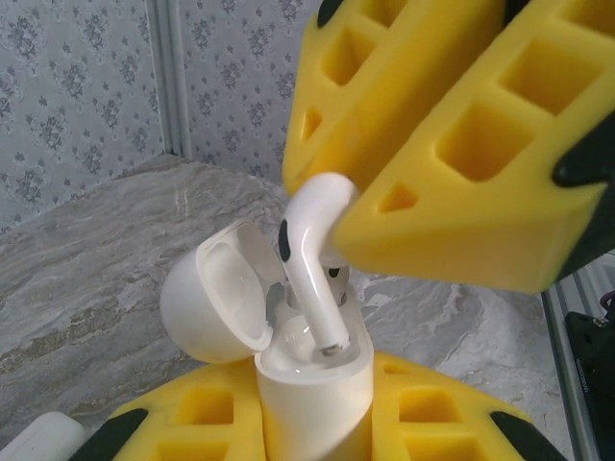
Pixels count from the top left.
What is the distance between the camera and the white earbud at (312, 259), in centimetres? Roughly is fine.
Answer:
7 cm.
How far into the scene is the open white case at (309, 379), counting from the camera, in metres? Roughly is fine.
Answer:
0.06 m.
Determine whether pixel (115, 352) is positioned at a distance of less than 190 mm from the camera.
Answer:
No.
